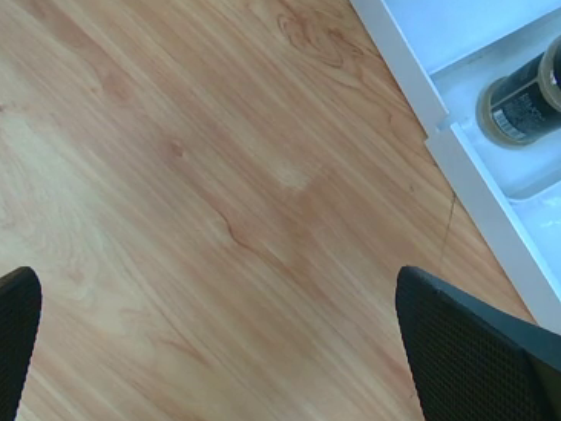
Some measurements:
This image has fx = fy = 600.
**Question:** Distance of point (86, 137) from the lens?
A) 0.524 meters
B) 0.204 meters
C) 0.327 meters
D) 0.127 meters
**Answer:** C

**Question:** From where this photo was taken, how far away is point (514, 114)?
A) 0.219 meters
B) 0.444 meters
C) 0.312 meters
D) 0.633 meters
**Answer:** C

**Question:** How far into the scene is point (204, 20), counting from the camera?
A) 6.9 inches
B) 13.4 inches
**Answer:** B

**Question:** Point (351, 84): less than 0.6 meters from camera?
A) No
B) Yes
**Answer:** B

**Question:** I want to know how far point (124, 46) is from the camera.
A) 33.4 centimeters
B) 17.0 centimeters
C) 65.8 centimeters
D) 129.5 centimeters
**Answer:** A

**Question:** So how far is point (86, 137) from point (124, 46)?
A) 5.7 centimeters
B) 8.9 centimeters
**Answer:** A

